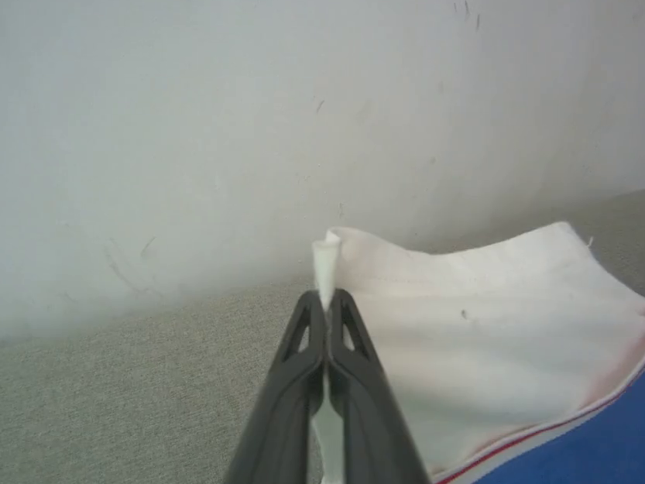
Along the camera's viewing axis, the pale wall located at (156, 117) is 36 centimetres out.
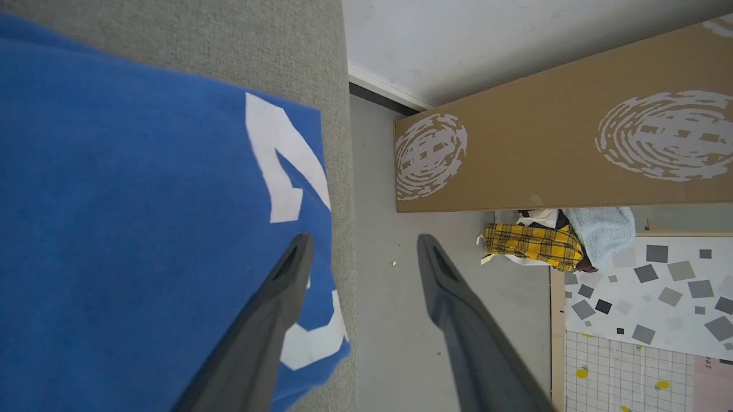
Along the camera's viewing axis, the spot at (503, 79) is 62 centimetres out.
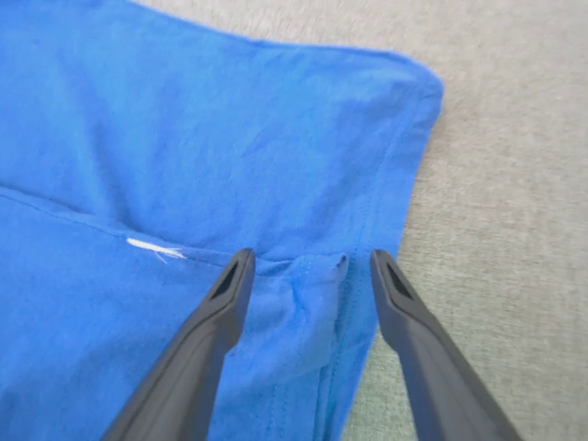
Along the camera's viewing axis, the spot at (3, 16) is 19 centimetres out.
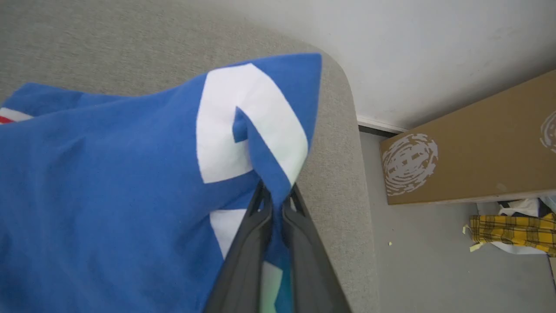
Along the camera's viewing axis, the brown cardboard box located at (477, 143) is 53 centimetres out.
